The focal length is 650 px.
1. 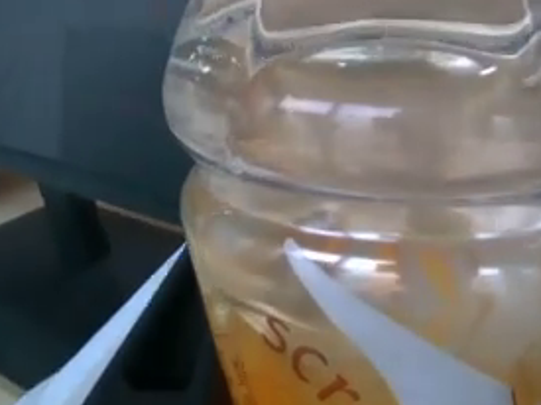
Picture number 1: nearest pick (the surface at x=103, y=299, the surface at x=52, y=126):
the surface at x=52, y=126
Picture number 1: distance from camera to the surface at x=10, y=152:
0.404 m
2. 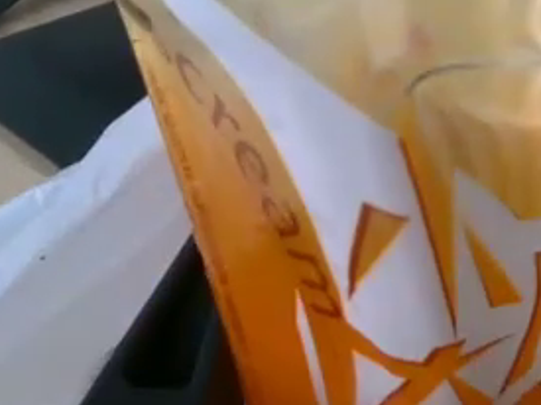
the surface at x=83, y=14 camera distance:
0.455 m
